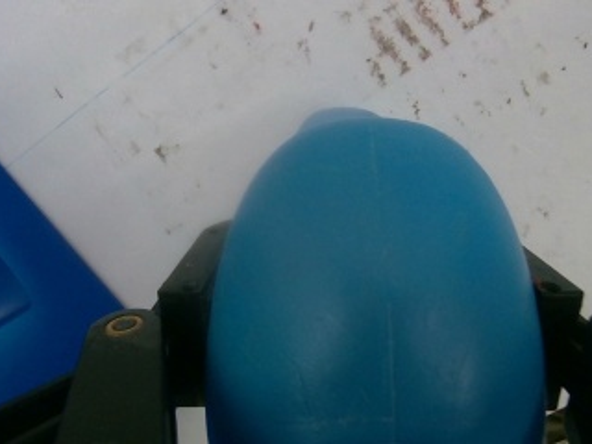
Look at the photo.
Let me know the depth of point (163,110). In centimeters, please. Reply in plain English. Point (163,110) sits 20.3 cm from the camera.
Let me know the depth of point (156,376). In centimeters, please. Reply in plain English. Point (156,376) sits 6.1 cm from the camera.
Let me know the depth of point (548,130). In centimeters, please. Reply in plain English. Point (548,130) sits 19.6 cm from the camera.
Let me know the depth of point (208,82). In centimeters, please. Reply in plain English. Point (208,82) sits 19.8 cm from the camera.
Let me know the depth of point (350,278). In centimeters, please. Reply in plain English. Point (350,278) sits 6.7 cm from the camera.
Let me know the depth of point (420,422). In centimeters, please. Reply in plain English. Point (420,422) sits 5.8 cm from the camera.
